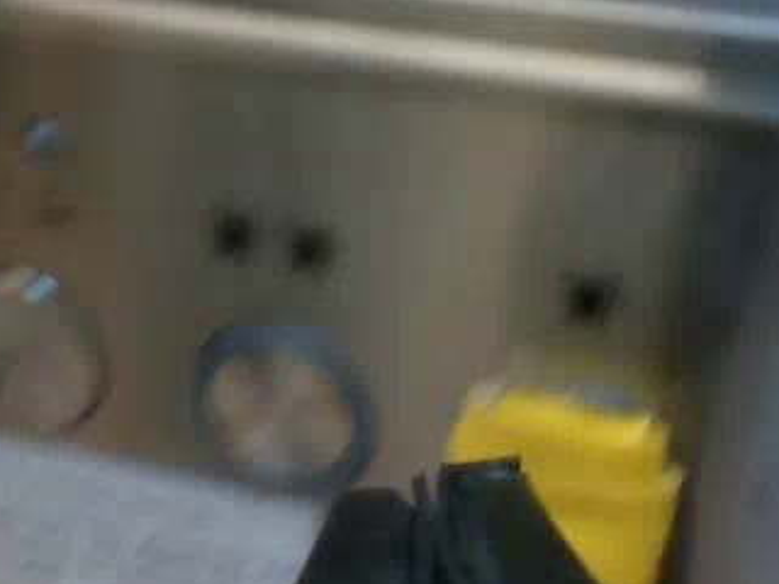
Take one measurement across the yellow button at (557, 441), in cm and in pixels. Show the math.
Physical size ≈ 2.2 cm
Endpoints: (495, 386), (670, 541)
Size in pixels = √((670 − 495)² + (541 − 386)²) = 234 px
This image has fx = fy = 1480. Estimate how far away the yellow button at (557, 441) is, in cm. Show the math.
Distance from the camera = focal length × physical size ÷ size in pixels = 1480 × 2.2 ÷ 234 = 13.9 cm
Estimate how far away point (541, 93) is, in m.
0.122
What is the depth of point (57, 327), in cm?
15.2
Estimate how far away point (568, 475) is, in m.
0.136
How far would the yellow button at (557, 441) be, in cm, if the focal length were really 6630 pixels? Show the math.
Distance from the camera = focal length × physical size ÷ size in pixels = 6630 × 2.2 ÷ 234 = 62.3 cm
